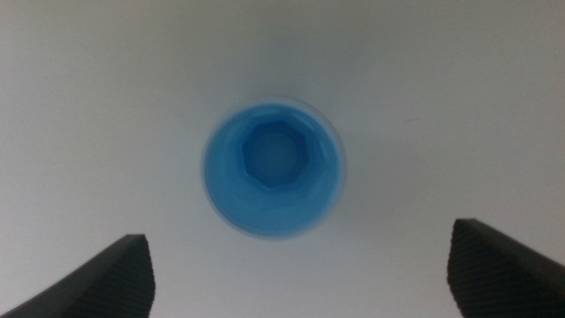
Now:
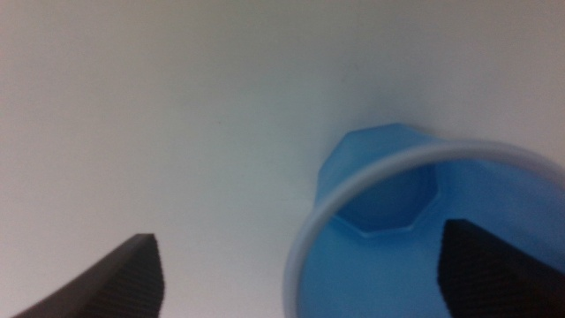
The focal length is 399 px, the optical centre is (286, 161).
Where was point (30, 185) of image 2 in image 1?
[66, 153]
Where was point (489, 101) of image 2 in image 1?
[333, 107]
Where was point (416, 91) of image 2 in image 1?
[293, 101]
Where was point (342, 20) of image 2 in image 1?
[254, 62]
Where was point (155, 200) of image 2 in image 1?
[143, 163]
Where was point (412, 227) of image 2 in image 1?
[296, 181]
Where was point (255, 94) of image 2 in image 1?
[206, 100]
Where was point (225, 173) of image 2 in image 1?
[186, 147]
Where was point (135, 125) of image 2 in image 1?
[135, 117]
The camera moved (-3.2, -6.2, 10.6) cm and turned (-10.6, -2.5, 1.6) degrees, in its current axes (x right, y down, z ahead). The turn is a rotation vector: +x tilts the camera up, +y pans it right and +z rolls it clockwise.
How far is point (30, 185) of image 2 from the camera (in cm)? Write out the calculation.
Match in image 1: (66, 153)
Lens distortion: small
Without the rotation = (66, 153) rotated by (10.6, 2.5, -1.6) degrees = (83, 85)
Parallax in y = 85 - 185 = -100 px
Pixels from centre = 85 - 161 = -76 px
Depth = (focal length · move down - pixels from centre · move ahead) / parallax = (399 · (-6.2) - (-76) · 10.6) / (-100) = (-2473.8 - (-805.6)) / (-100) = -1668.2 / (-100) = 16.7 cm
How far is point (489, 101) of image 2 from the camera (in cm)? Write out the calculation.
Match in image 1: (333, 107)
Lens distortion: small
Without the rotation = (333, 107) rotated by (10.6, 2.5, -1.6) degrees = (351, 27)
Parallax in x = 351 - 489 = -138 px
Pixels from centre = 351 - 286 = 65 px
Depth = (focal length · move right - pixels from centre · move ahead) / parallax = (399 · (-3.2) - 65 · 10.6) / (-138) = (-1276.8 - 689) / (-138) = -1965.8 / (-138) = 14.2 cm
